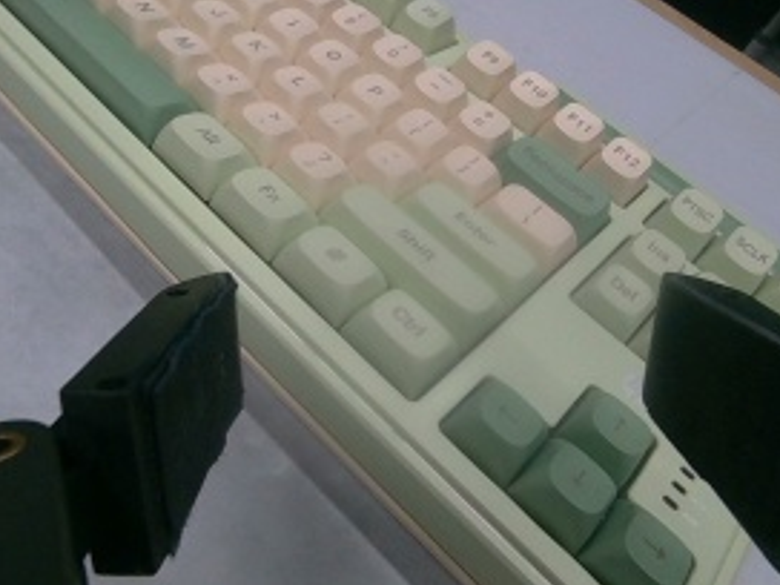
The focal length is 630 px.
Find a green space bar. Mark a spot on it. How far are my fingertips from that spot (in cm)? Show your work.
Where the fingertips would meet: pixel (443, 332), depth ≈ 11.2 cm
Green space bar: pixel (127, 81), depth ≈ 16.2 cm
Ahead = object depth − fingertip depth = 16.2 − 11.2 = 5.0 cm
Right of the fingertips ≈ -7.8 cm
Down from the fingertips ≈ -6.2 cm
Total distance = √(ahead² + right² + down²) = √(5.0² + (-7.8)² + (-6.2)²) = 11.1 cm
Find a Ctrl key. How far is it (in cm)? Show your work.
Position in the image: (397, 334)
Opposite edges: (367, 303), (438, 374)
Size in pixels = √((438 − 367)² + (374 − 303)²) = 100 px
Real size ≈ 2.2 cm
Distance = focal length × real size / size in pixels = 630 × 2.2 / 100 = 13.9 cm
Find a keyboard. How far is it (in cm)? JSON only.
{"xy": [325, 147], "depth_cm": 16.7}
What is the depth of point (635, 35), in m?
0.37
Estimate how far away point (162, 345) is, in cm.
7.4
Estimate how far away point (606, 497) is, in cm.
12.6
